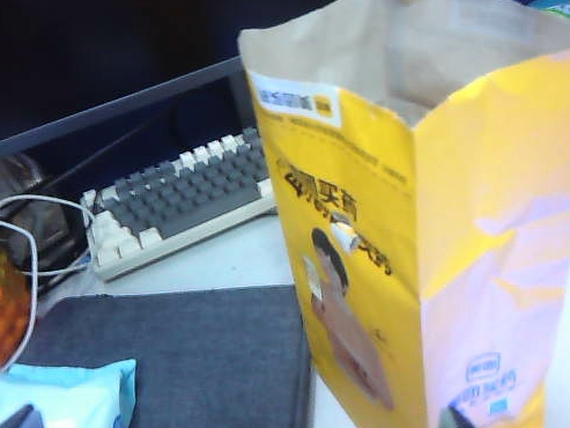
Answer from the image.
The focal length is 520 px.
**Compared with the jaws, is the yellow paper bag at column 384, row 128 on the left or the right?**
Looks like right.

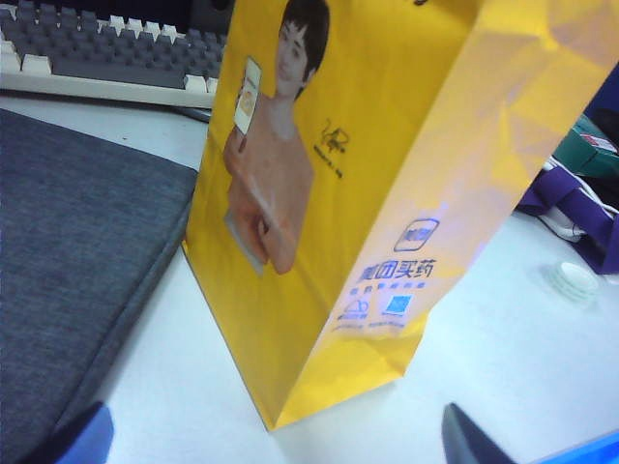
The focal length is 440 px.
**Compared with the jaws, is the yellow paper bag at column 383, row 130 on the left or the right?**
Looks like right.

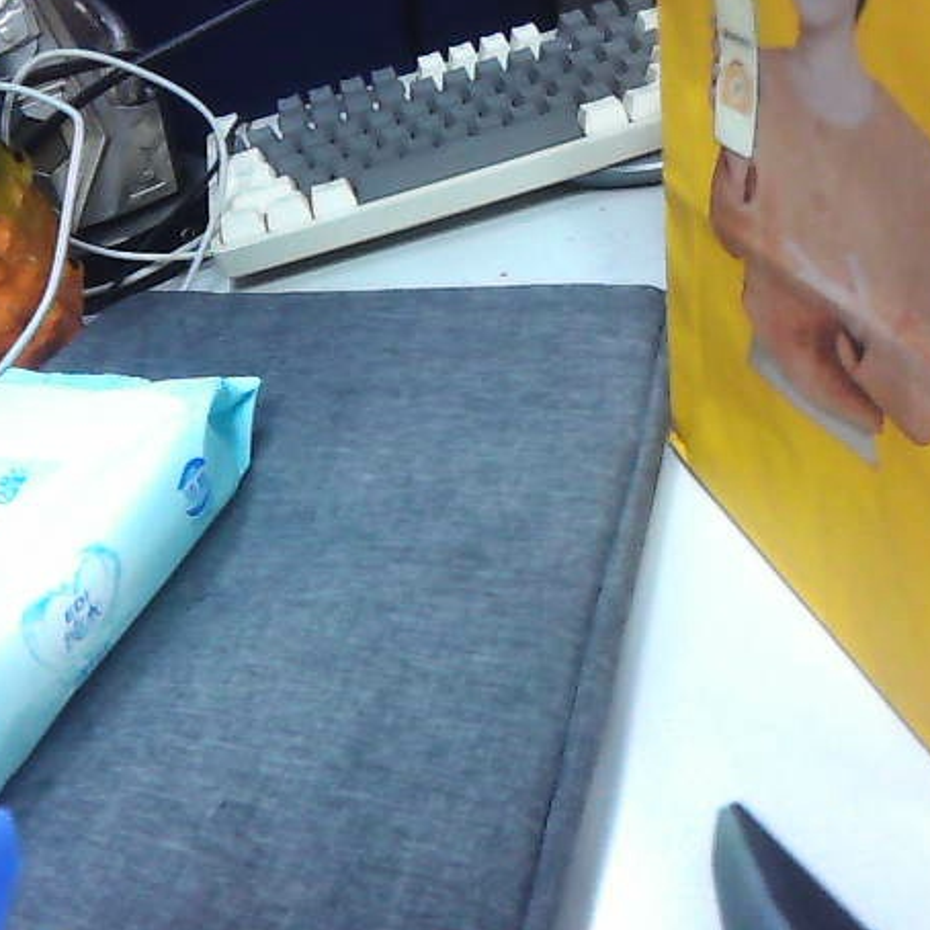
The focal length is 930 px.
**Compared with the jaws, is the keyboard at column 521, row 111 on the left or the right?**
Looks like right.

